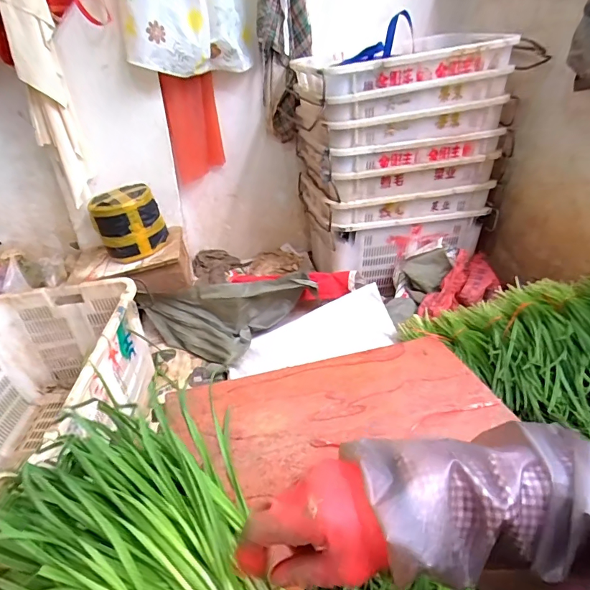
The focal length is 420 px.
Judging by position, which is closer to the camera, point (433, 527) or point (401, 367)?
point (433, 527)

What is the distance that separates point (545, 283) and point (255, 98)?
1293mm

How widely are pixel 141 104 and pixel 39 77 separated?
0.319 metres

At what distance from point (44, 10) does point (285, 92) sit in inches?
33.69

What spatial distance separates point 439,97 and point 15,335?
1.561 meters

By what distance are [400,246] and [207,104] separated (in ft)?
3.174

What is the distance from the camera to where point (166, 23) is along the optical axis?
141.7 cm

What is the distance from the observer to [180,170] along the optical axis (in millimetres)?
1848

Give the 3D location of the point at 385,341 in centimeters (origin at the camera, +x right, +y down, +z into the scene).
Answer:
(29.9, 15.2, 137.9)

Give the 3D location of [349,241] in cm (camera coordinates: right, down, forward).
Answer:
(20.5, -20.2, 158.6)

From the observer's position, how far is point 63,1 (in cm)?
133.7

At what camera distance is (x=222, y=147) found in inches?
71.82

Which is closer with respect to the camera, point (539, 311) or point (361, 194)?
point (539, 311)

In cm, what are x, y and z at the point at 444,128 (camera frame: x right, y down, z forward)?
(50.8, -56.4, 142.3)

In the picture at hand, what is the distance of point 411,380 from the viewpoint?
83.0cm

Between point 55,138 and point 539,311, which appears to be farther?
point 55,138

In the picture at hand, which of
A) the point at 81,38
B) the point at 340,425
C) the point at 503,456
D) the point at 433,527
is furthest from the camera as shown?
the point at 81,38

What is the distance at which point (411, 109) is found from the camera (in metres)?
1.360

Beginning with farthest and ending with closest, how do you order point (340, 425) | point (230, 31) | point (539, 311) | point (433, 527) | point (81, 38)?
point (230, 31) > point (81, 38) > point (539, 311) > point (340, 425) > point (433, 527)

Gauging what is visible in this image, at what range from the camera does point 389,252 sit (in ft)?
5.408

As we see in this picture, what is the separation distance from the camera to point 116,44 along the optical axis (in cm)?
142.8

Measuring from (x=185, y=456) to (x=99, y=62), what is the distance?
150.1 cm

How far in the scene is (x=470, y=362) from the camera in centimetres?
116.1
